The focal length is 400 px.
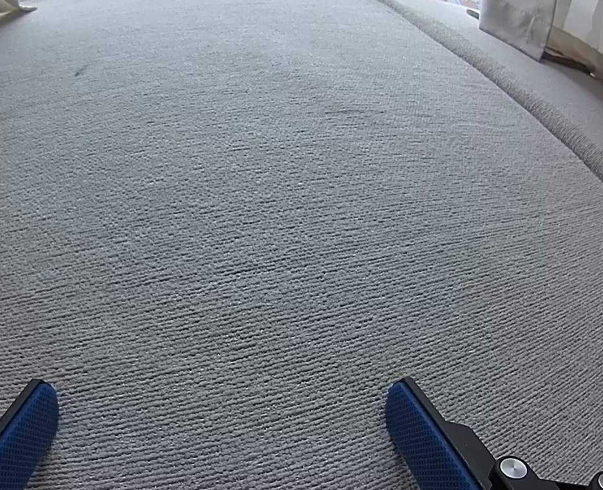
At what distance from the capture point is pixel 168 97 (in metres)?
0.209

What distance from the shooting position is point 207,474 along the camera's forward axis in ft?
0.305

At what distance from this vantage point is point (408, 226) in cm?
16.4

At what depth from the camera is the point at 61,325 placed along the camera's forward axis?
4.47 inches

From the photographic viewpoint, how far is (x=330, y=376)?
4.63 inches

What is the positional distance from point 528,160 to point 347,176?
0.440ft

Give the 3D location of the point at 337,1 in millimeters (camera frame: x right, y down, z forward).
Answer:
(53, -272, 391)

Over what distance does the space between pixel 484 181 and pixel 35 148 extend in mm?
236

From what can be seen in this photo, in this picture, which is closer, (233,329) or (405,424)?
(405,424)

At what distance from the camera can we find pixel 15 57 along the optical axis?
25.1 centimetres

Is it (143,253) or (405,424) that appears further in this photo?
(143,253)

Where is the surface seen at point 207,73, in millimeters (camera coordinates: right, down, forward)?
(-55, -109, 232)

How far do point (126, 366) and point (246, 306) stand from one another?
0.043m

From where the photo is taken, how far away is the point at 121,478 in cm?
8.7

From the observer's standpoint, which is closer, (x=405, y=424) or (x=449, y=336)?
(x=405, y=424)

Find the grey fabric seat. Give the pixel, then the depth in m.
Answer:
(218, 166), 0.173 m

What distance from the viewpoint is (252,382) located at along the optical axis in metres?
0.113

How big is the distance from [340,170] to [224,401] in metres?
0.115
